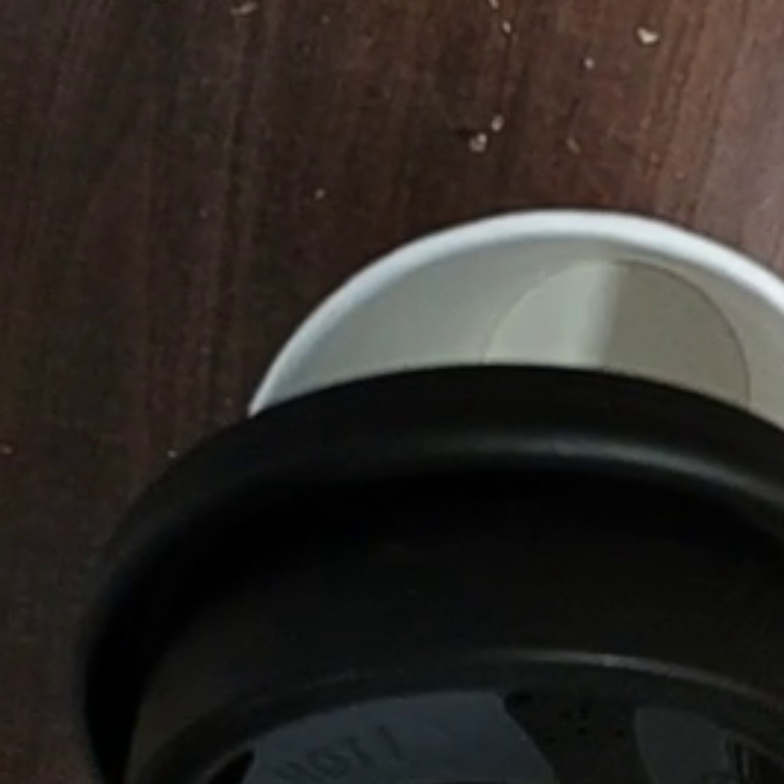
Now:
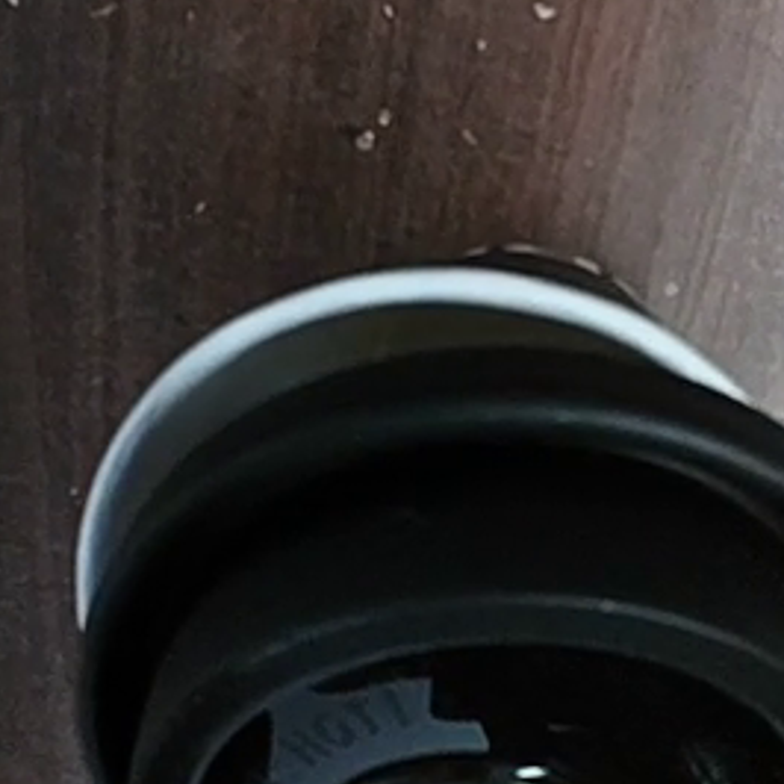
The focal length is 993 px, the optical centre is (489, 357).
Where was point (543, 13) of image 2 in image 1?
[646, 37]
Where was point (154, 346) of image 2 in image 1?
[266, 321]
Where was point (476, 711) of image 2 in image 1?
moved
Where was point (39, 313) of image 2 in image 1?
[157, 283]
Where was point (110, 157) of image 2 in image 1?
[239, 142]
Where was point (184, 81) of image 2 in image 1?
[314, 77]
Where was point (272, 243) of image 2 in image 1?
[385, 231]
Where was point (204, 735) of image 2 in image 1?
on the gripper
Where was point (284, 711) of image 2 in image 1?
on the gripper
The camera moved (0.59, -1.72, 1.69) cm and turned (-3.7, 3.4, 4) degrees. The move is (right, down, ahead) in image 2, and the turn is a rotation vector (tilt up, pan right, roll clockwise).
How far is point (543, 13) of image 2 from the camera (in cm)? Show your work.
Match in image 1: (646, 37)
Lens distortion: too large to triangulate
Depth ~ 18.7 cm
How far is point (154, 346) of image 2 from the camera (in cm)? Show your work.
Match in image 1: (266, 321)
Lens distortion: too large to triangulate
Depth ~ 21.4 cm
